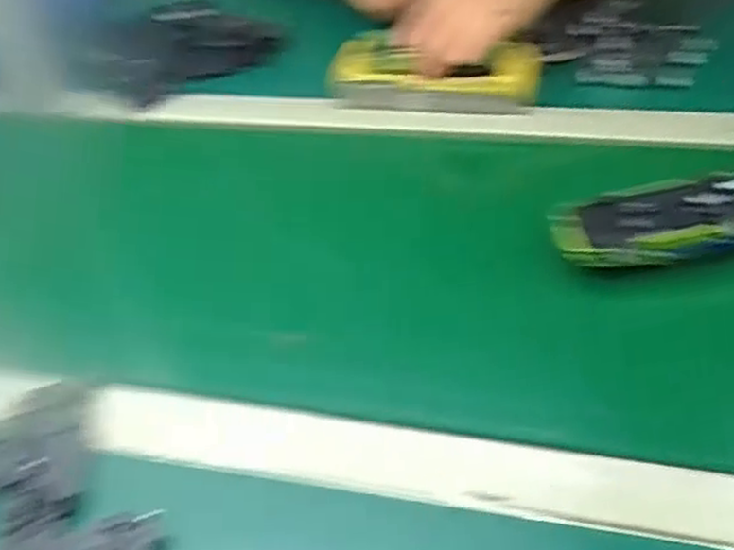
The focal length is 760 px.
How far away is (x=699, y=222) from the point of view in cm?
50.2

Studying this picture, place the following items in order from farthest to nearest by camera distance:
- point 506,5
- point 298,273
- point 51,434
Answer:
point 298,273 → point 506,5 → point 51,434

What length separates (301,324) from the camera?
0.718 meters

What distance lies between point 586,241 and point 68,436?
34.6 centimetres

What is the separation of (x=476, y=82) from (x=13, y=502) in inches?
18.44

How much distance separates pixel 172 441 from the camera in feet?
1.492

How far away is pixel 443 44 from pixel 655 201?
0.232 m

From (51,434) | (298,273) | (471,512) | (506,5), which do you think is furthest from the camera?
(298,273)

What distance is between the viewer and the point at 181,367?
0.697 meters

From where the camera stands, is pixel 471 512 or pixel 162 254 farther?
pixel 162 254

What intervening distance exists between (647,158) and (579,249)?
0.647 feet

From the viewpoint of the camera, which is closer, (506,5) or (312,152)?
(506,5)

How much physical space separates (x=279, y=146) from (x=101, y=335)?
0.793 ft

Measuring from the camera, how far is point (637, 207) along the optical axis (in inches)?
20.31

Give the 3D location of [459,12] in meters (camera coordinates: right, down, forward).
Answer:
(0.078, -0.222, 0.640)

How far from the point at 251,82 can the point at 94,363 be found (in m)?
0.303

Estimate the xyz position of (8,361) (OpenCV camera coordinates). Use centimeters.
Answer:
(-29.9, 7.2, 63.1)

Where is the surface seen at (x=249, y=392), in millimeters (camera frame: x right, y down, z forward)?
(-110, 110, 706)

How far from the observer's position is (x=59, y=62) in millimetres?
722

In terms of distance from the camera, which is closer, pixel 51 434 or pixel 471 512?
pixel 471 512

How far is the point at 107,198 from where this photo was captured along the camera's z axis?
68.4 cm

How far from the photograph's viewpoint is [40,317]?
0.651 m

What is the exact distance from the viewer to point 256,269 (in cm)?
72.2
